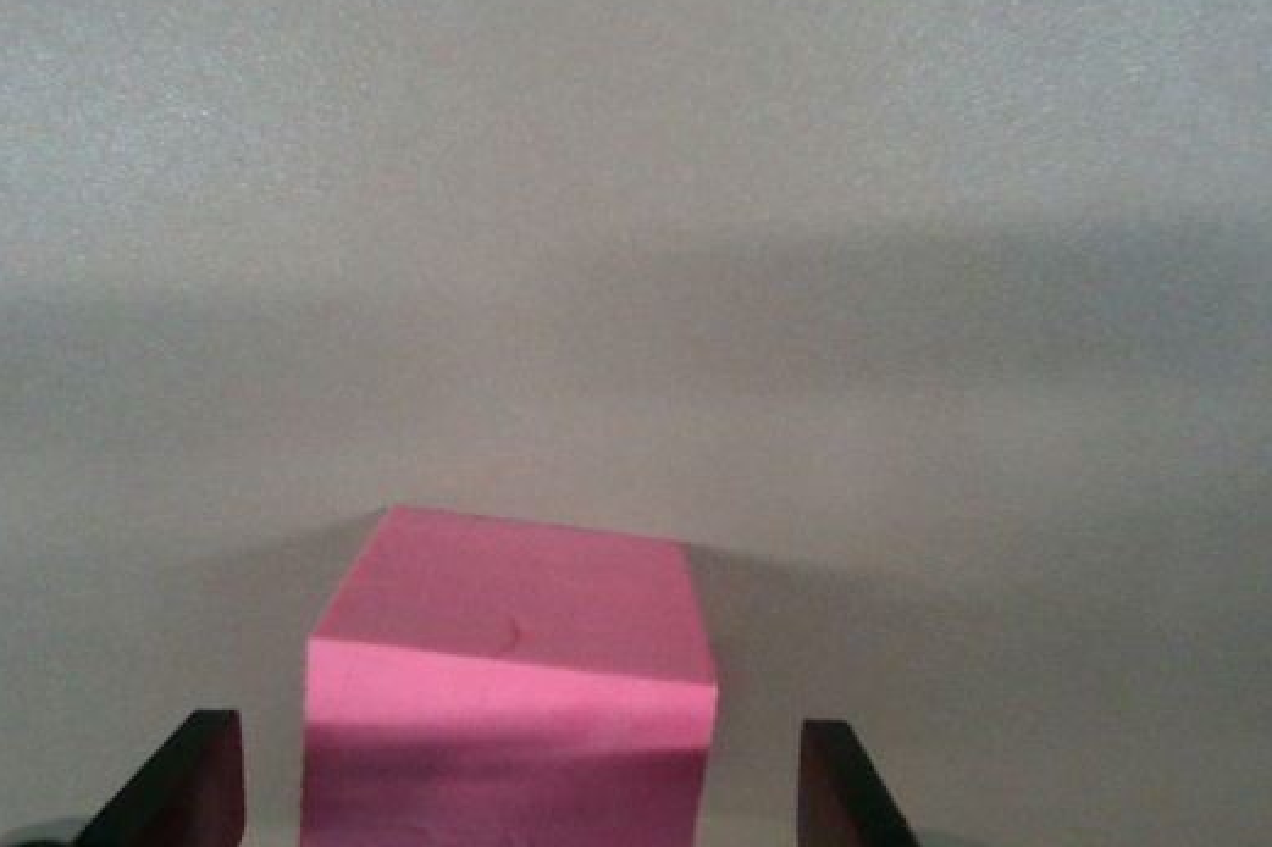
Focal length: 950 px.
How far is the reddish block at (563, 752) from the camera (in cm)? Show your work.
True span ≈ 5.7 cm
Endpoints: (306, 743), (704, 758)
Apparent span = √((704 - 306)² + (758 - 743)²) = 398 px
Depth = focal length · true span / apparent span = 950 · 5.7 / 398 = 13.6 cm
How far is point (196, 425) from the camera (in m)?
0.188
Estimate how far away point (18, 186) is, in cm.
17.8
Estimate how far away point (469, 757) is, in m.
0.135
